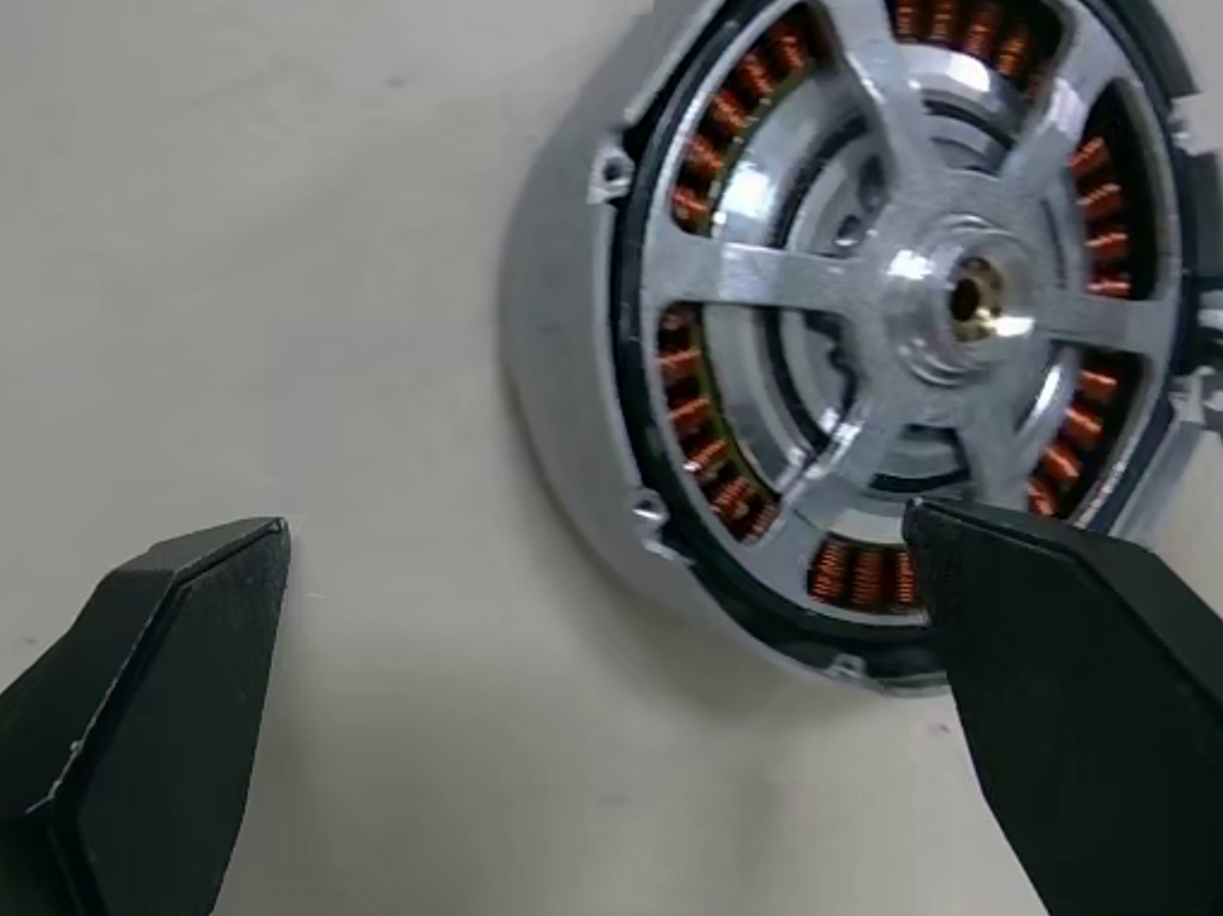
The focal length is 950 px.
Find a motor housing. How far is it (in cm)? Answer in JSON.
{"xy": [575, 381], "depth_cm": 10.5}
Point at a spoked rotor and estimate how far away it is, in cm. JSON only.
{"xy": [931, 292], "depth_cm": 10.8}
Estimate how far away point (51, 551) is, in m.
0.106
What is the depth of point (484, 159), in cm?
12.1
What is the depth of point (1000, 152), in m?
0.111
